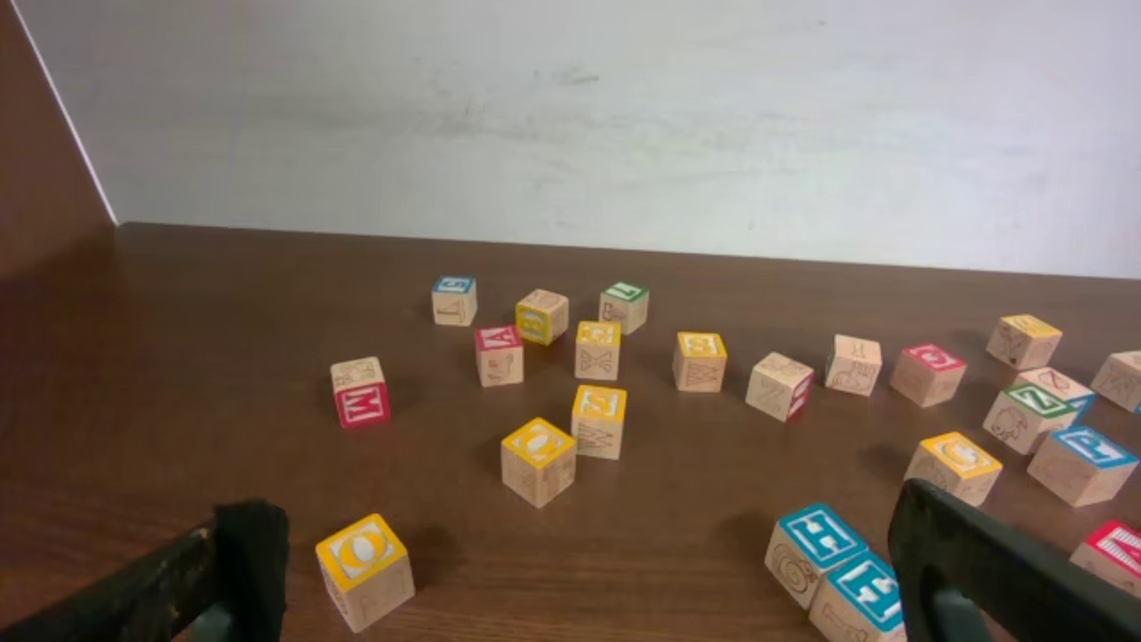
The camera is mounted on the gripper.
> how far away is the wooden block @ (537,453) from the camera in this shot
309 mm
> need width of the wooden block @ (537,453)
45 mm
